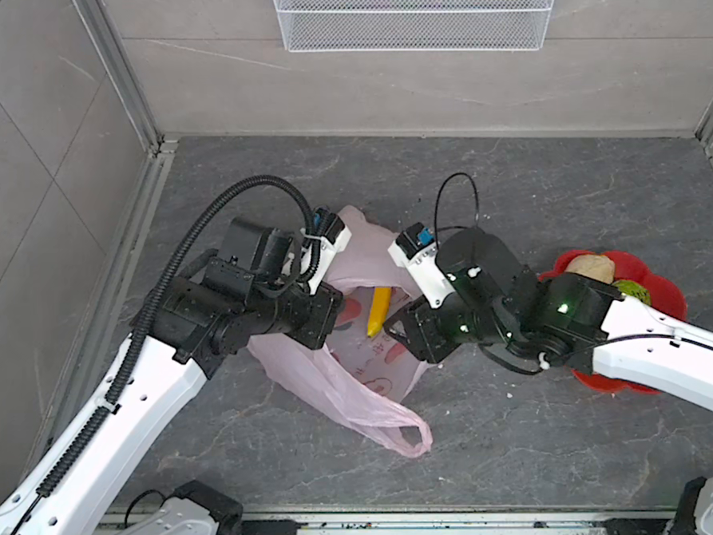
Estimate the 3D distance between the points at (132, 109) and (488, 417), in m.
0.90
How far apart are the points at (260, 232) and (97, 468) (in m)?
0.22
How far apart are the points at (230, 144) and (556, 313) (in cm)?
88.2
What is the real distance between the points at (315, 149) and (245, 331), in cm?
72.5
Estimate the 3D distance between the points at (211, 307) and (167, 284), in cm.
4.1
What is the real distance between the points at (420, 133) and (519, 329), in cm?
73.7
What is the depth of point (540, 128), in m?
1.27
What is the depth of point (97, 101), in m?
1.06
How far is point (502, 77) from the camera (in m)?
1.17
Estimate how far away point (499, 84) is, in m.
1.17
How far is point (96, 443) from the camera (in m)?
0.43
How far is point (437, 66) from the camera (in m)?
1.16
